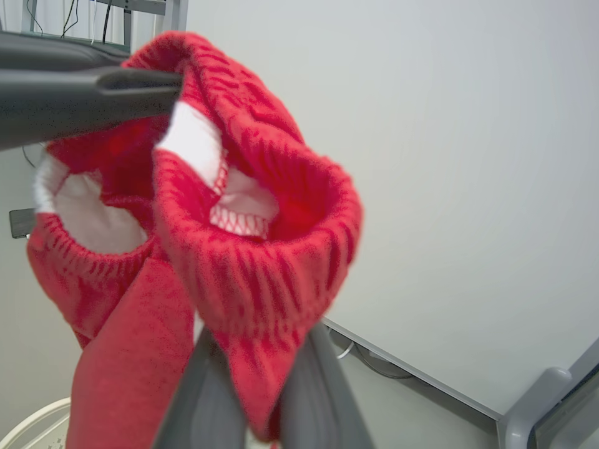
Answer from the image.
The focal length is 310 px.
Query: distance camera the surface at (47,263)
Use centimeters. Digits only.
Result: 8.7
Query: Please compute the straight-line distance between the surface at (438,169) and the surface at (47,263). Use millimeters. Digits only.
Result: 572
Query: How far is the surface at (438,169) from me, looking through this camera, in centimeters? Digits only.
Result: 55.1
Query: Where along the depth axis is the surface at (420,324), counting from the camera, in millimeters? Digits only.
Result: 659
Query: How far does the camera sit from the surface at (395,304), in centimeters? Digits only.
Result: 66.9
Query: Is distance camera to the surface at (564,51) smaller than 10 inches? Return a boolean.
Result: false
